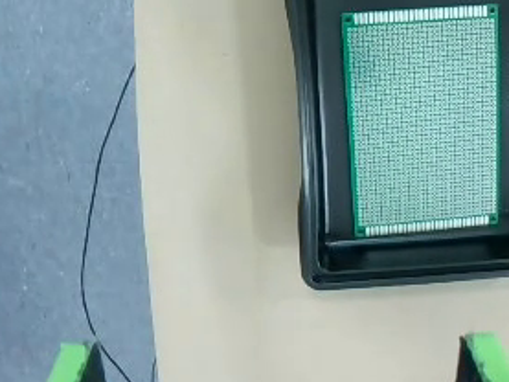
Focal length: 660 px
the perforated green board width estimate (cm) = 7.8
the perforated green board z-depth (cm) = 32.4
